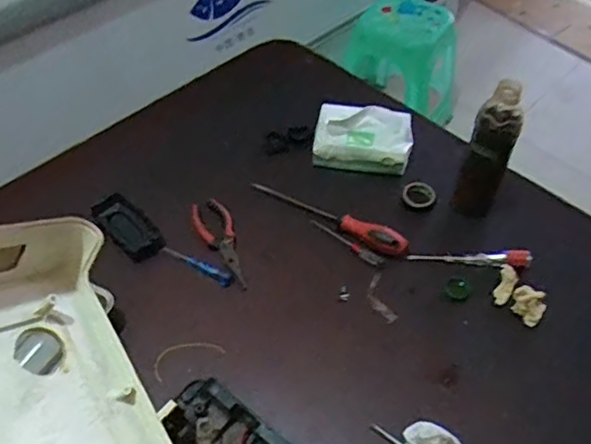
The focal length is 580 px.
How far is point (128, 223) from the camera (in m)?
0.795
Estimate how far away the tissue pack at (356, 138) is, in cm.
89.7
